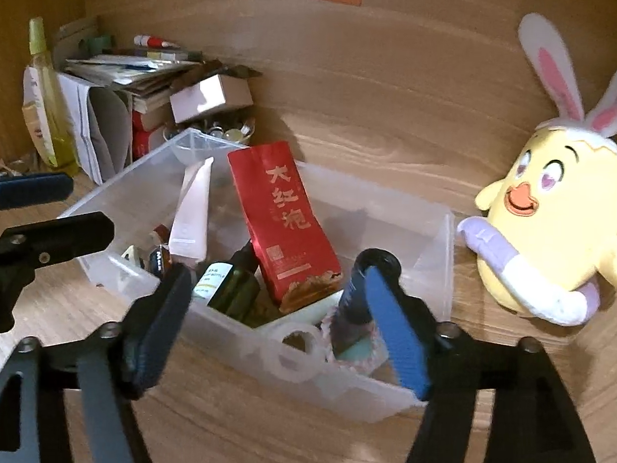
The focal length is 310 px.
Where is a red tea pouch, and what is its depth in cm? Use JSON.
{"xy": [285, 224], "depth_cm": 23.9}
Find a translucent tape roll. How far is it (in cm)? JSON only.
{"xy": [295, 352], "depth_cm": 13.0}
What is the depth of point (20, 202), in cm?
13.5
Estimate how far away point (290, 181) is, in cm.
25.2
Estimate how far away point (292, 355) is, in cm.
13.0
